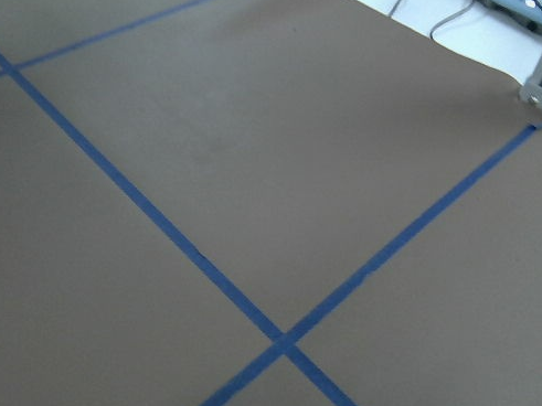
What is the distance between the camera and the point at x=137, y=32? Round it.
Roughly 58 centimetres.
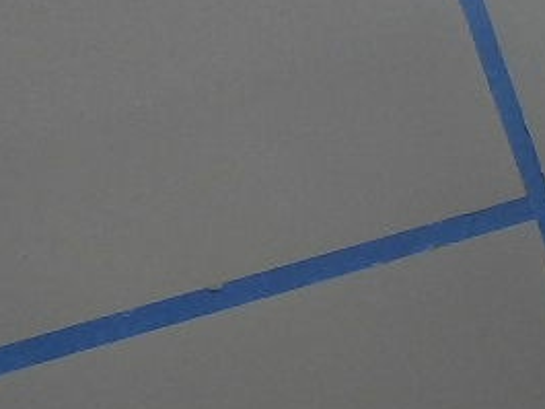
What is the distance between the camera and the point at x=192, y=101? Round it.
Roughly 38 centimetres.
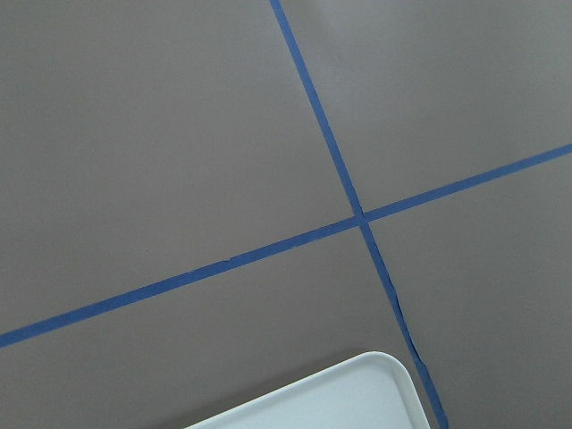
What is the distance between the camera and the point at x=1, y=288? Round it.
Roughly 33 centimetres.
